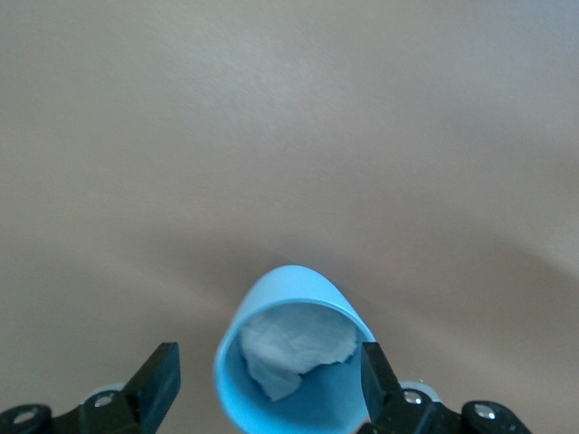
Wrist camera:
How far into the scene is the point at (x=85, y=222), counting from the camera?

About 0.253 m

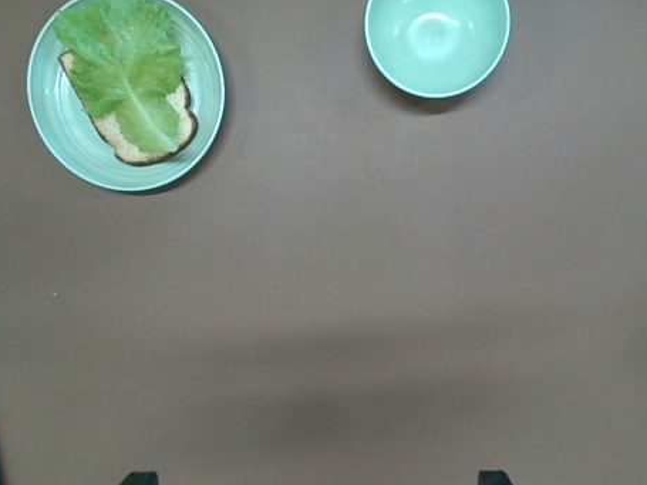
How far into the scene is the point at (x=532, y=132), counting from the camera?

About 0.569 m

